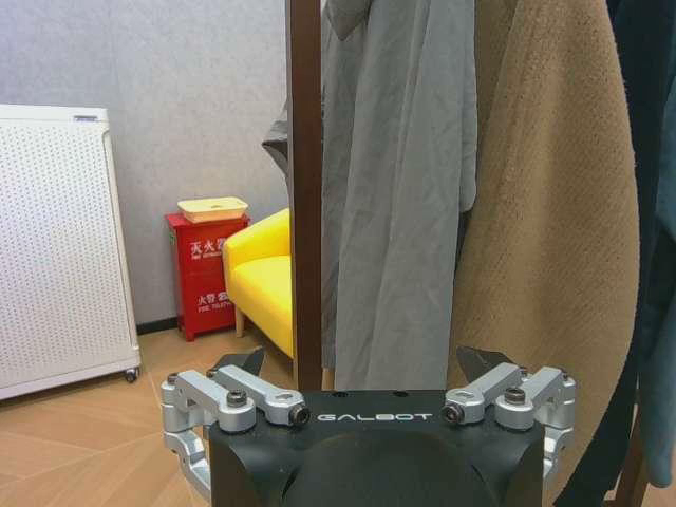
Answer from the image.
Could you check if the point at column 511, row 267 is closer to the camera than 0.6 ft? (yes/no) No.
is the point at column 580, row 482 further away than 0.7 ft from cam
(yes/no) Yes.
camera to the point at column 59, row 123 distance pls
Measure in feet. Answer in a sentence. The camera is separated from the point at column 59, row 123 by 4.1 ft.
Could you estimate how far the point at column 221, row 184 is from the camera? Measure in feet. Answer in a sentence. Measured from the camera, the point at column 221, row 184 is 6.6 ft away.
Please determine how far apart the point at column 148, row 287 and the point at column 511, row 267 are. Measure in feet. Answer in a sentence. The vector from the point at column 148, row 287 to the point at column 511, row 267 has a length of 6.2 ft.
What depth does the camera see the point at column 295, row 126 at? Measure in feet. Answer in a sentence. The estimated depth of the point at column 295, row 126 from the camera is 1.6 ft.
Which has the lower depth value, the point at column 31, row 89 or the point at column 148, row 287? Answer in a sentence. Checking the point at column 31, row 89 against the point at column 148, row 287, the one with less depth is the point at column 31, row 89.
